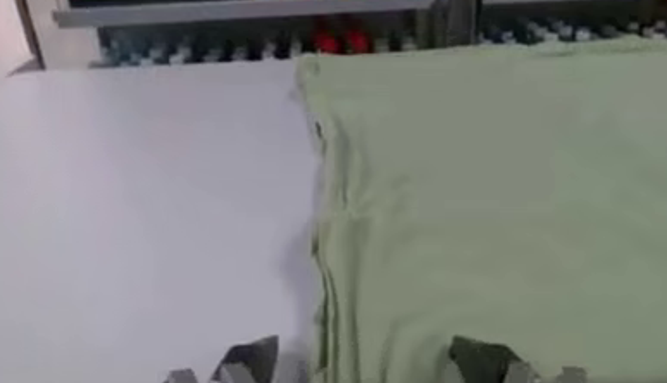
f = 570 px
Question: Give me the direct distance from the spot at pixel column 447, row 31 to the spot at pixel column 107, row 11. (Unit: centimeters)
Answer: Looks like 79.7 cm.

Question: does the spot at pixel column 562, row 314 sit further than 50 cm away from the lens
Answer: No.

Question: The spot at pixel column 569, row 216 and the spot at pixel column 154, row 314: distance (centimeters)?
Answer: I'd say 23.1 cm.

Question: what is the distance from camera to the spot at pixel column 447, row 31 minus the distance to the spot at pixel column 154, row 314
(Unit: centimeters)
Answer: The spot at pixel column 447, row 31 is 110.3 cm farther back.

Question: How far away does the spot at pixel column 328, row 16 sit from the point where this was shot (centimeters)?
Answer: Estimated at 158.3 cm.

Question: Find the distance between the spot at pixel column 28, row 363 and the camera. (Unit: centimeters)
Answer: About 24.3 cm from the camera.

Question: How far is the spot at pixel column 107, row 11 from me, looking through this camera (centimeters)?
Answer: I'd estimate 133.3 cm.

Question: distance camera the spot at pixel column 569, row 216
(Unit: centimeters)
Answer: 32.2 cm from the camera.

